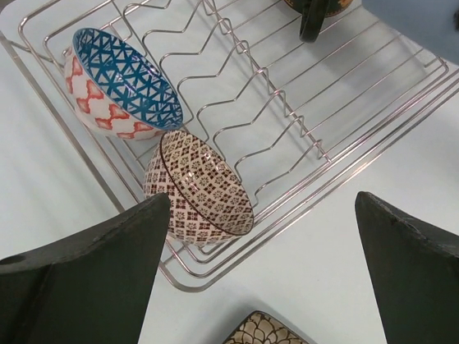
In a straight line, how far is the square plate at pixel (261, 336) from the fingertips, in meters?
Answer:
Estimated at 0.259 metres.
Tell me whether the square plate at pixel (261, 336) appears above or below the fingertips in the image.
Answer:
The square plate at pixel (261, 336) appears below the fingertips in the image.
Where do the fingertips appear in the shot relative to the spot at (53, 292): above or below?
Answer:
The fingertips appear above the spot at (53, 292) in the shot.
